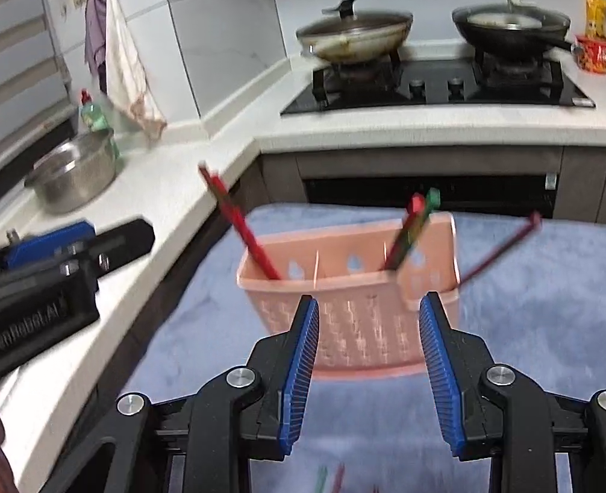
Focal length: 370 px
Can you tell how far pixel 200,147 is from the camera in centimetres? ~85.6 centimetres
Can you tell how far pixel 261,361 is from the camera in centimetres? ~9.6 centimetres
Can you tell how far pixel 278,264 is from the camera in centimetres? ~36.7 centimetres
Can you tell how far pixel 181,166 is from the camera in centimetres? ~79.9 centimetres
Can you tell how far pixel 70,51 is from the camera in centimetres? ~82.7 centimetres
